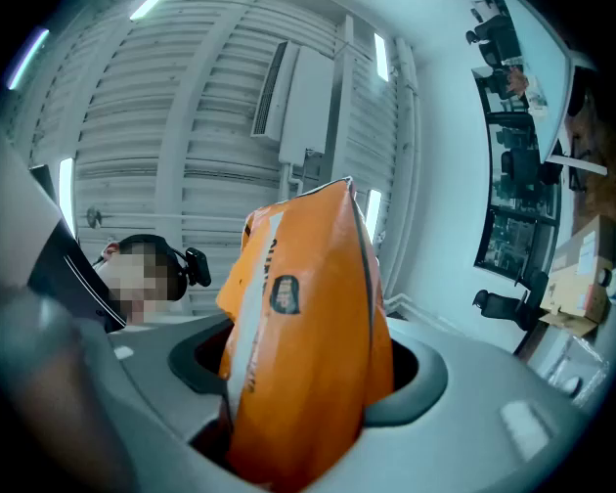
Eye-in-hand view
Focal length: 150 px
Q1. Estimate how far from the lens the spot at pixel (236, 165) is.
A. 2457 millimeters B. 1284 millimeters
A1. B.

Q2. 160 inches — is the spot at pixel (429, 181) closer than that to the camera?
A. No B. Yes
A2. B.

